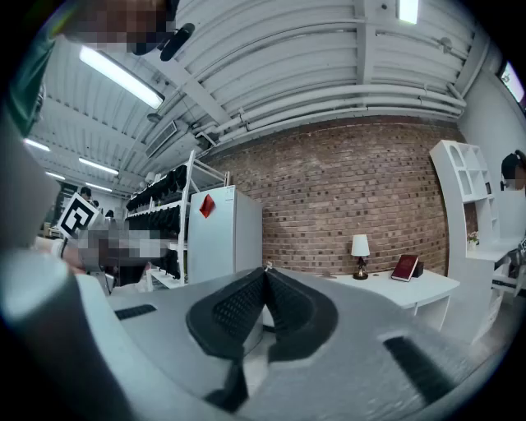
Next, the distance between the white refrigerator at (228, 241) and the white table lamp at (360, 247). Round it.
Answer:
roughly 103 centimeters
